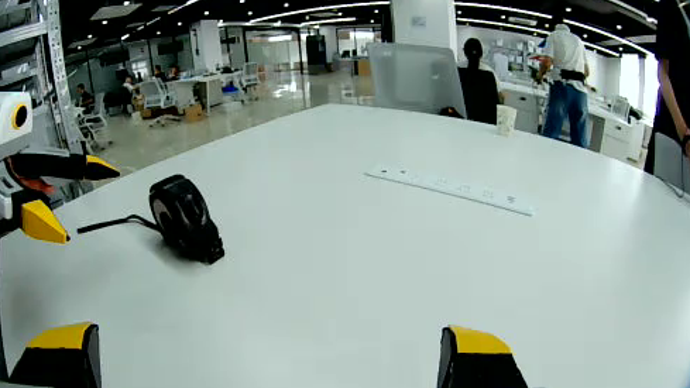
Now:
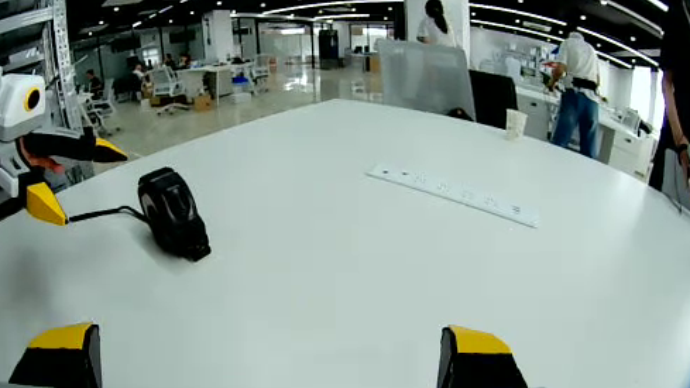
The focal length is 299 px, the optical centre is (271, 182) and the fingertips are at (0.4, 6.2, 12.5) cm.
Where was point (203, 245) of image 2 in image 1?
[217, 248]
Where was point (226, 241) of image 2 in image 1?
[237, 244]
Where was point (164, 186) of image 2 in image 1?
[177, 193]
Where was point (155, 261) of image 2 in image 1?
[169, 267]
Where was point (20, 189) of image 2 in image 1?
[14, 209]
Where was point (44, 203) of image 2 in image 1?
[42, 221]
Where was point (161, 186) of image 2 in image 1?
[175, 193]
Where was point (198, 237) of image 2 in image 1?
[212, 241]
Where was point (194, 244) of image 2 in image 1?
[208, 247]
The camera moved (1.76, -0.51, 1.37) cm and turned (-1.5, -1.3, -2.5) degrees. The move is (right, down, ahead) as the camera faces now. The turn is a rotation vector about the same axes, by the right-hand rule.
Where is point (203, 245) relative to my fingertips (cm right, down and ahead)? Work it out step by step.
Same point in image 1: (217, 248)
Lens distortion: small
With the camera's turn undone = (217, 248) rotated by (1.5, 1.3, 2.5) degrees = (222, 237)
Shift in x = 222 - 203 = 19 px
Pixels from centre = 222 - 271 = -49 px
Depth = (focal length * move right - pixels from centre * move ahead) / shift = (299 * 1.76 - (-49) * 1.37) / 19 = (526.24 - (-67.13)) / 19 = 593.37 / 19 = 31.2 cm
Right of the camera ~ -7.3 cm
Down from the camera ~ 6.9 cm
Offset = (right, down, depth) - fingertips = (-7.3, 6.9, 31.2) - (0.4, 6.2, 12.5) = (-7.7, 0.7, 18.7) cm
Between the fingers? no
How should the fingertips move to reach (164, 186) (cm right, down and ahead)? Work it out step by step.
Same point in image 1: (177, 193)
Lens distortion: too large to triangulate
Depth ~ 30.7 cm
Right of the camera ~ -11.5 cm
Down from the camera ~ 0.5 cm
Offset = (right, down, depth) - fingertips = (-11.5, 0.5, 30.7) - (0.4, 6.2, 12.5) = (-11.9, -5.7, 18.2) cm
Between the fingers? no
